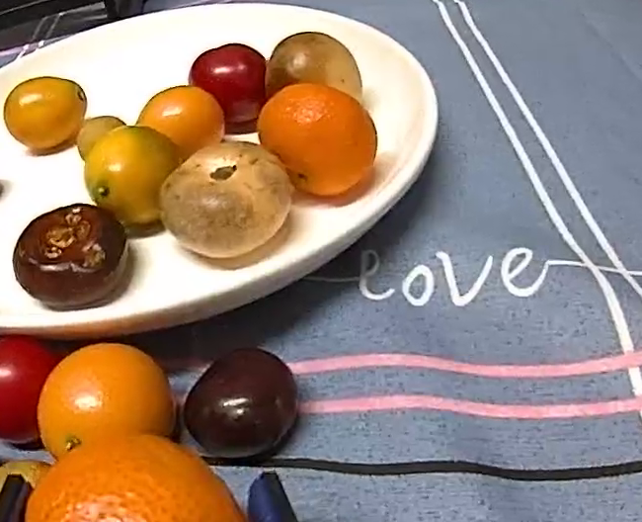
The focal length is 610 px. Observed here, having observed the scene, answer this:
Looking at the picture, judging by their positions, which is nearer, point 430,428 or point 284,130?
point 430,428

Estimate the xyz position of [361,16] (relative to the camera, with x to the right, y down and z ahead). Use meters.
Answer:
(0.032, -0.149, 0.353)

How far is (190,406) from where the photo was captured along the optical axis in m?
0.154

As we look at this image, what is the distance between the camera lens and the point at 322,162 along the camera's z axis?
21.1cm

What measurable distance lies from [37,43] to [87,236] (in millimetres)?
326

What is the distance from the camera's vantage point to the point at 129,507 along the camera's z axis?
0.087 meters

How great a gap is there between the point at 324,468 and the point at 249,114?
0.164 meters

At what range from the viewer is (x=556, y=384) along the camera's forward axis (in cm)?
16.9

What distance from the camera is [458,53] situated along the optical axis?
0.311 meters

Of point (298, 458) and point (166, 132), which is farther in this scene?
point (166, 132)

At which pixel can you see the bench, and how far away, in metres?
(600, 483), 0.145 metres

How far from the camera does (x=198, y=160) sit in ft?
0.676

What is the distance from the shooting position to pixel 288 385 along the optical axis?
158 millimetres

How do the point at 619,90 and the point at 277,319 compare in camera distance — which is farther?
the point at 619,90

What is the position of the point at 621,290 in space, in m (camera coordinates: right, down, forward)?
(0.100, 0.006, 0.182)

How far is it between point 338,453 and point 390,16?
278 millimetres

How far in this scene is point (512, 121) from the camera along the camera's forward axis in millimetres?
265

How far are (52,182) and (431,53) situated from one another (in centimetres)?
20.7
